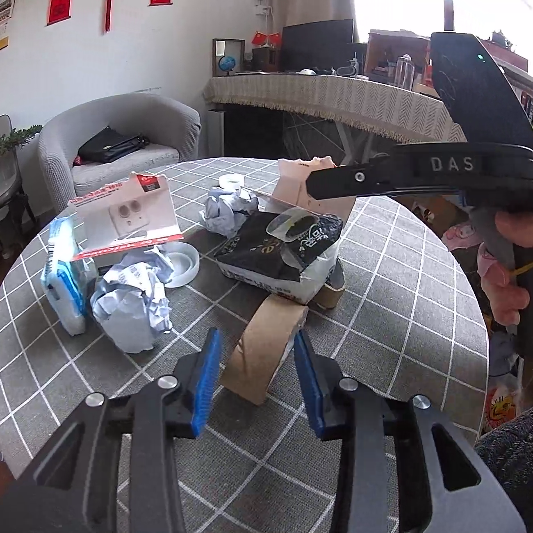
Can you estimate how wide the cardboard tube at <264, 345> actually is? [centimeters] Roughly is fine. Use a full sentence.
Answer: The true width of the cardboard tube at <264, 345> is 2 centimetres.
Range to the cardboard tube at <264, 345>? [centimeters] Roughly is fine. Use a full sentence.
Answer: From the viewpoint of this photo, the cardboard tube at <264, 345> is 11 centimetres away.
